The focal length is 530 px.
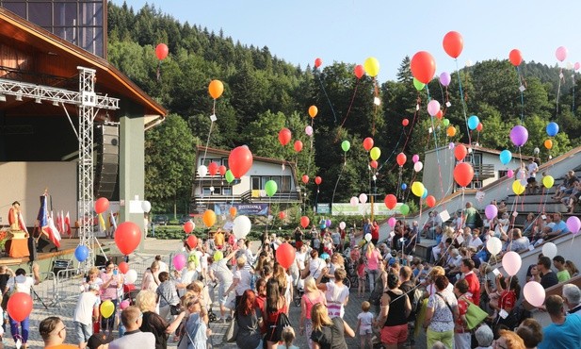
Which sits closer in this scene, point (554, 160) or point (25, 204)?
point (554, 160)

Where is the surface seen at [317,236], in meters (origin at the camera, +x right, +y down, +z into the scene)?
(0.97, 2.19, 18.83)

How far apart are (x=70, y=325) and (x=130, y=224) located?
12.0 ft

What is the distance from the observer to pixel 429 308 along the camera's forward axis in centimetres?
641

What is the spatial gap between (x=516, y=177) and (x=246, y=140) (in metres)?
47.5

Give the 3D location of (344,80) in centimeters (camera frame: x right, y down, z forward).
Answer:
(610, -1064, 6009)

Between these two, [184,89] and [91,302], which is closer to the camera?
[91,302]

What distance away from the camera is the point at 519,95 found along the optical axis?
198 ft

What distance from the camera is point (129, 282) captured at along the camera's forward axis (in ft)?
30.6

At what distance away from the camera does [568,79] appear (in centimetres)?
6969

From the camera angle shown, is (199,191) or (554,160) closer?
(554,160)

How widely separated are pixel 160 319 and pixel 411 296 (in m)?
3.60

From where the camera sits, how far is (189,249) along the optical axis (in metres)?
12.2

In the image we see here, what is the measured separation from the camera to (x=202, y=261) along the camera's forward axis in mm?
11484

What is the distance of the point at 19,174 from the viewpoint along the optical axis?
25.8 metres

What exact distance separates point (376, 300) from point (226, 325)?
2918 millimetres

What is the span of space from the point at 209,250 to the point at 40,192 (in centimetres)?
1531

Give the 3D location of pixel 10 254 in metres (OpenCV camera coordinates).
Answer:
(-8.79, 2.50, 16.64)

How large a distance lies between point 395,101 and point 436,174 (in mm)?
33476

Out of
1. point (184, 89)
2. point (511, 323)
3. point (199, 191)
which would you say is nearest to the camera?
point (511, 323)

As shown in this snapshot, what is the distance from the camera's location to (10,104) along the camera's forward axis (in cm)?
2212

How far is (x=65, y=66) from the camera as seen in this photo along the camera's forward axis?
21.3 m

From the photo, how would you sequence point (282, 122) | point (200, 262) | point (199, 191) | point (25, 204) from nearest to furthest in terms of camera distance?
point (200, 262) → point (25, 204) → point (199, 191) → point (282, 122)
